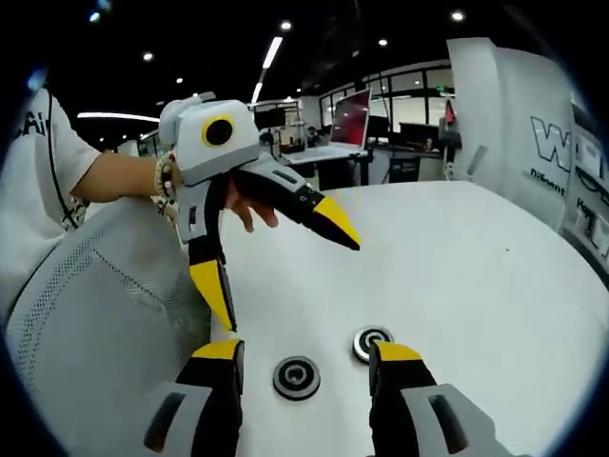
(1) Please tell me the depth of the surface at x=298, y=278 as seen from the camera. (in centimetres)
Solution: 28.8 centimetres.
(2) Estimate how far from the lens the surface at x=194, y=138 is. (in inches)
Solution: 4.8 inches.
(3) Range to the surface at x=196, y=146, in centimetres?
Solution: 12.6 centimetres.
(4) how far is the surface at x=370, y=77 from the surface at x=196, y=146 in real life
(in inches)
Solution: 186.2 inches.
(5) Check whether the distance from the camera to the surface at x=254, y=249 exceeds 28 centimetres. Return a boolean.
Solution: True
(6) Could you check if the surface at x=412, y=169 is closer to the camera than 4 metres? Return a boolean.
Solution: True
